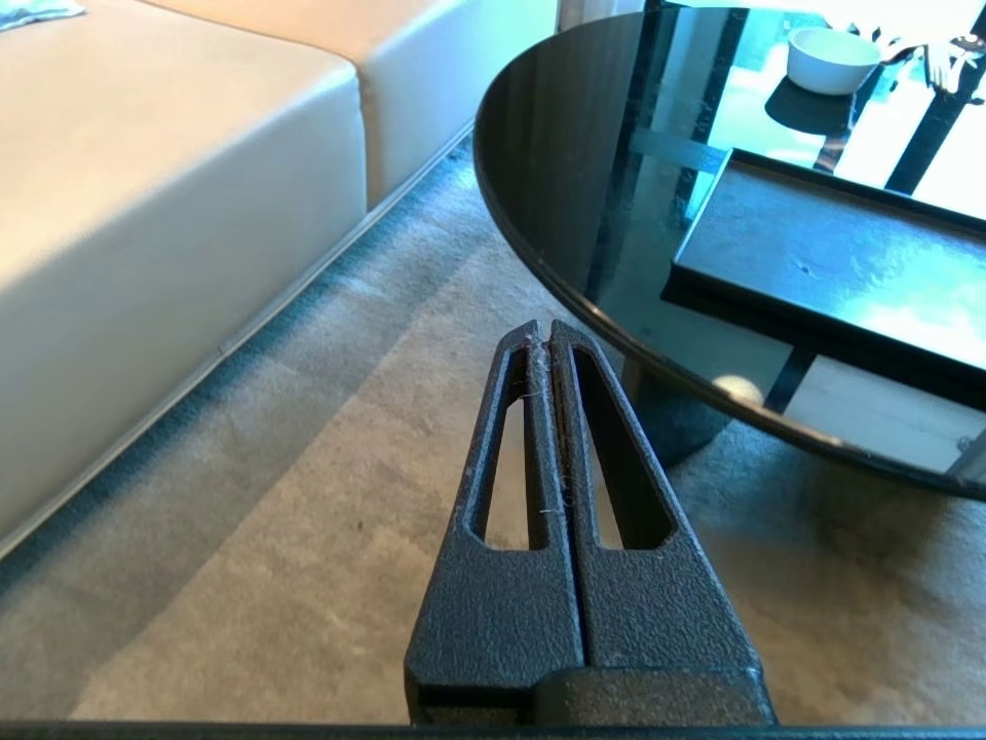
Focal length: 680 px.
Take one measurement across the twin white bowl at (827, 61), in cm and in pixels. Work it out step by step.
Actual span ~ 10.6 cm
Endpoints: (788, 56), (873, 68)
Span in pixels = sqrt((873 - 788)**2 + (68 - 56)**2) = 86 px
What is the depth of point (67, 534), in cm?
89.3
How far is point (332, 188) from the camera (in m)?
1.043
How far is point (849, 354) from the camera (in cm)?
55.6
